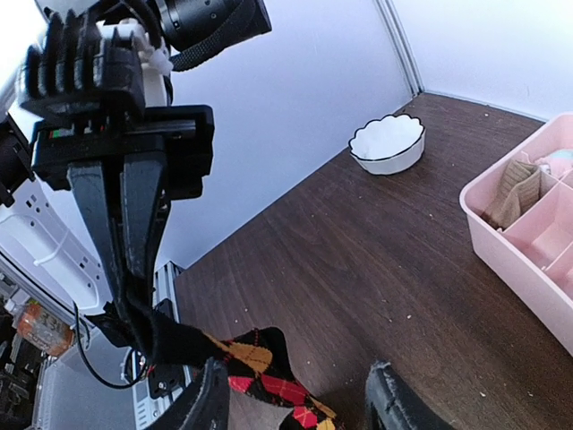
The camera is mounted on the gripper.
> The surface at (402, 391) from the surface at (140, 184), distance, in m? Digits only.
0.129
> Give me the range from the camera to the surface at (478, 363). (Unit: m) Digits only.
0.230
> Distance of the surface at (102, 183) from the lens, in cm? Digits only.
11.9
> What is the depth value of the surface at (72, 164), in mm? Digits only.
115
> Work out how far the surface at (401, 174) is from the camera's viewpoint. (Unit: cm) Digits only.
47.8
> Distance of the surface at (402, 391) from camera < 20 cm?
Yes.
